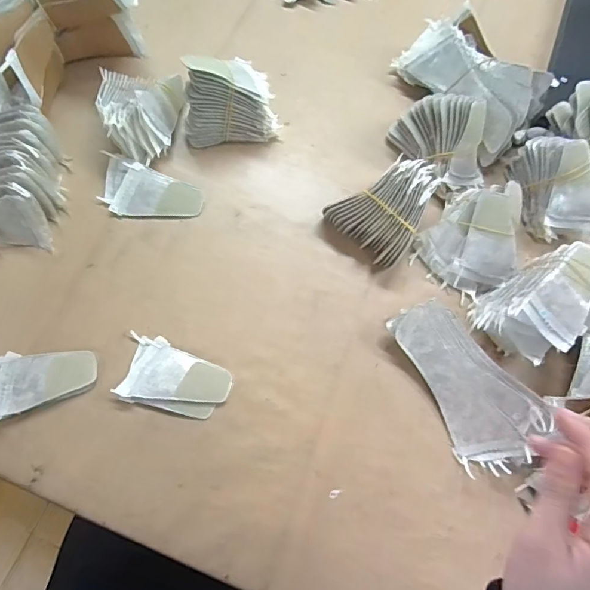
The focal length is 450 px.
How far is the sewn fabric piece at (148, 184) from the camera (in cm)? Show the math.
Endpoints: (105, 175), (200, 214)
Real size ≈ 11.6 cm
Size in pixels = √((200 − 105)² + (214 − 175)²) = 103 px
Depth = focal length × real size ÷ size in pixels = 450 × 11.6 ÷ 103 = 50.7 cm
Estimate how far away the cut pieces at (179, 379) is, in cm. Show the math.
Endpoints: (129, 365), (227, 396)
Real size ≈ 10.0 cm
Size in pixels = √((227 − 129)² + (396 − 365)²) = 103 px
Depth = focal length × real size ÷ size in pixels = 450 × 10.0 ÷ 103 = 43.7 cm
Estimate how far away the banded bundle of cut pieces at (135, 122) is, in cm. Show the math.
Endpoints: (140, 78), (140, 163)
Real size ≈ 9.9 cm
Size in pixels = 163 − 78 = 85 px
Depth = focal length × real size ÷ size in pixels = 450 × 9.9 ÷ 85 = 52.4 cm
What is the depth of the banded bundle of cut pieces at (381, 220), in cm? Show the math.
Endpoints: (436, 164), (360, 248)
Real size ≈ 12.3 cm
Size in pixels = √((436 − 360)² + (248 − 164)²) = 113 px
Depth = focal length × real size ÷ size in pixels = 450 × 12.3 ÷ 113 = 49.0 cm
